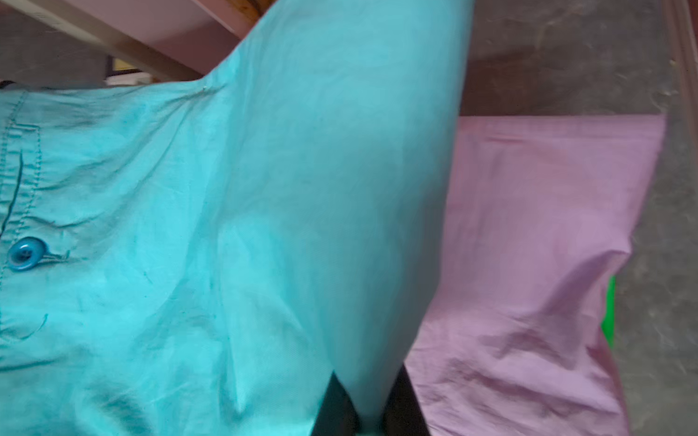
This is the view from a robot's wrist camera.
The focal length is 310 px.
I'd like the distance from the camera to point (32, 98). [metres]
0.204 m
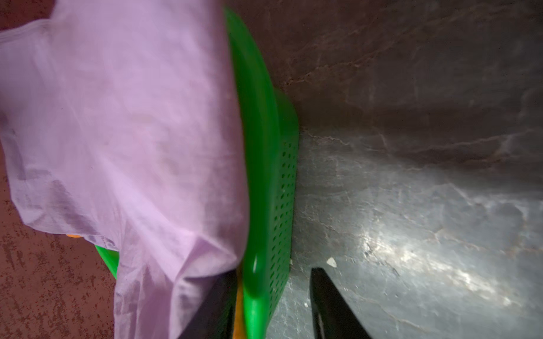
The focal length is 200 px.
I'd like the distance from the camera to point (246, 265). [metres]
0.095 m
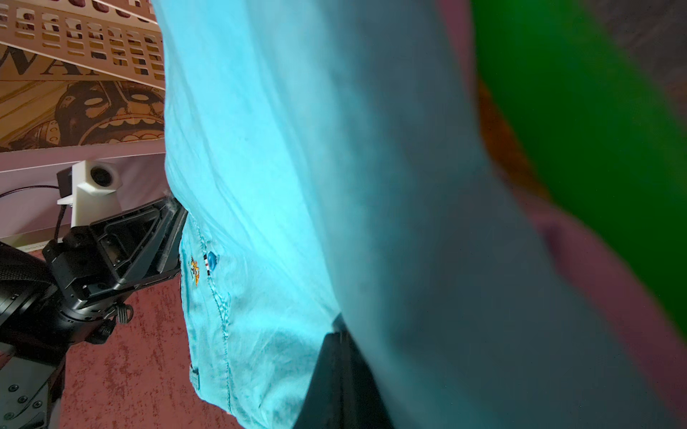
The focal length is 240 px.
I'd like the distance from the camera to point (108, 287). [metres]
0.224 m
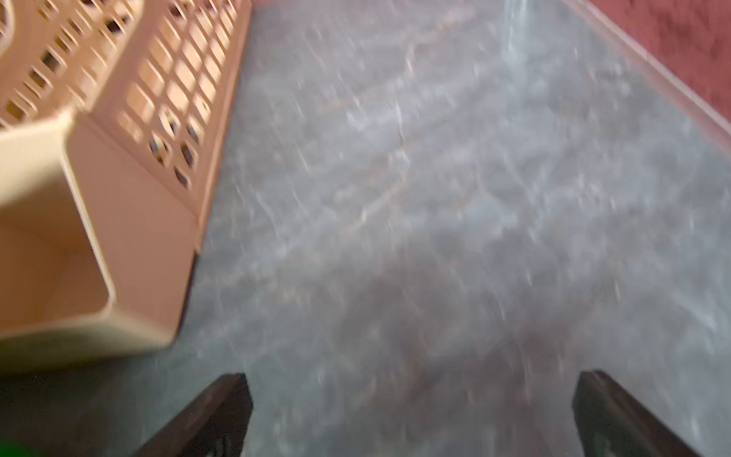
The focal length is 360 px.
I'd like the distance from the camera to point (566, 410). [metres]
0.149 m
